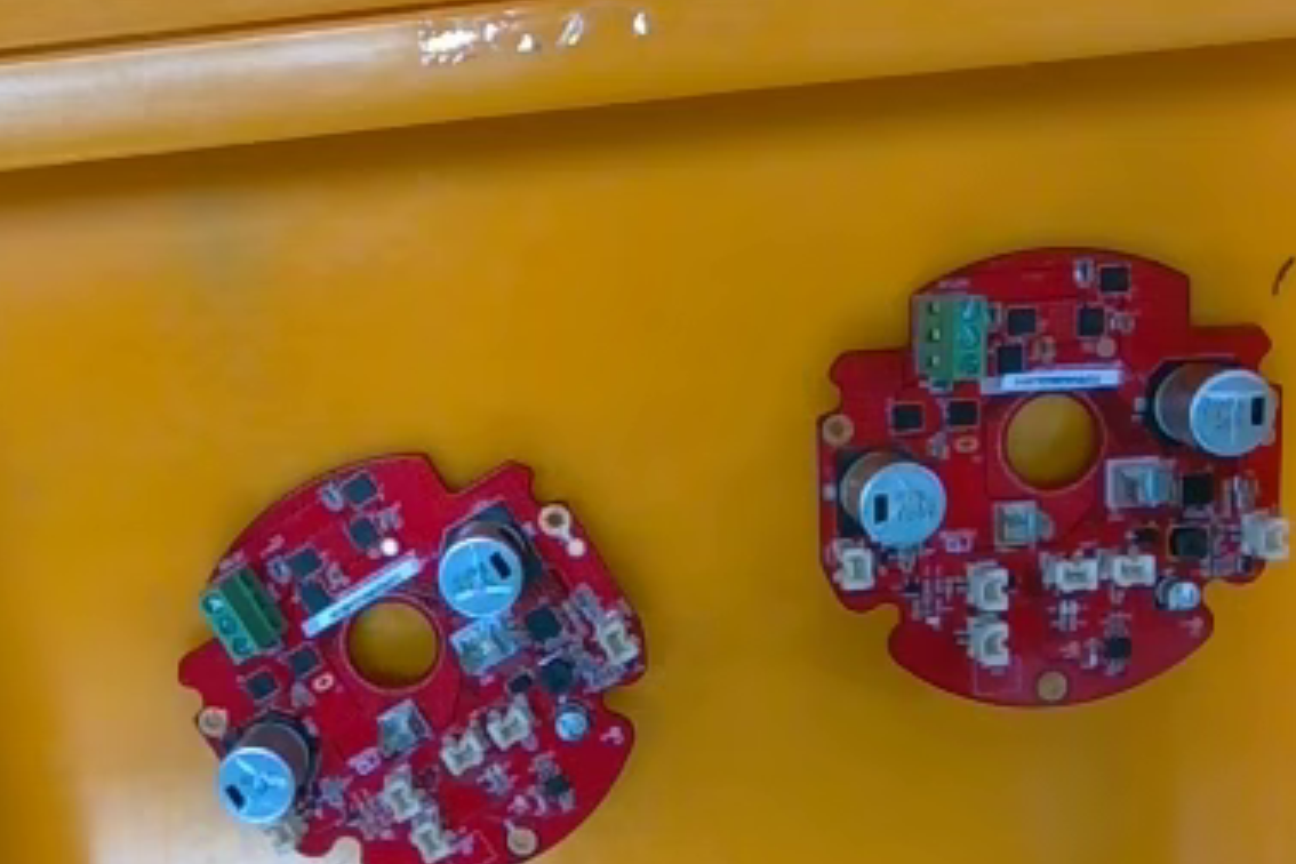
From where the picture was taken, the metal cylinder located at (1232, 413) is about 245 mm away.
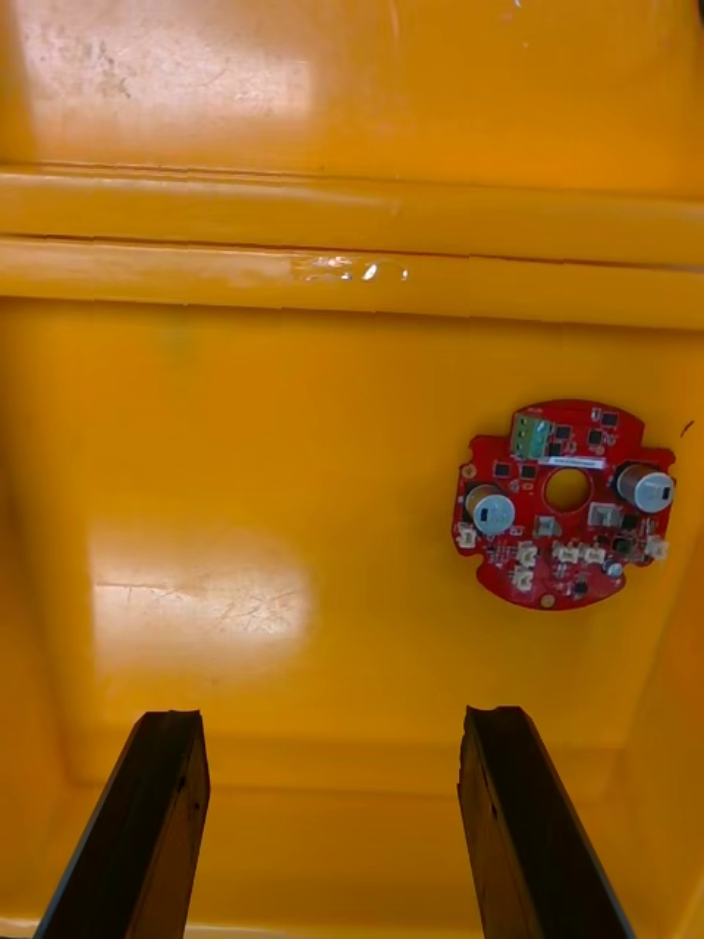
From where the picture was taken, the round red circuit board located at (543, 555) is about 241 mm away.
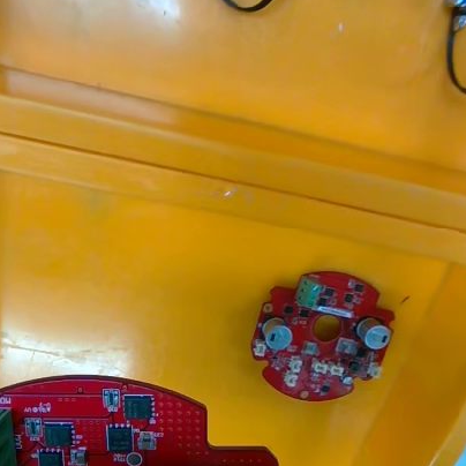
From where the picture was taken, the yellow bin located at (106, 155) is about 192 mm away.
